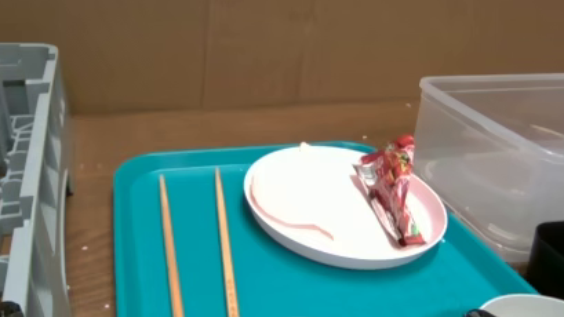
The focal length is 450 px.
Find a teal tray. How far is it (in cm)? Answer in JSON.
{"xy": [400, 305], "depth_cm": 33.0}
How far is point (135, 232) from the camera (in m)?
0.380
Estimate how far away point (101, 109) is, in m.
0.593
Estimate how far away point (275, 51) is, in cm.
62.0
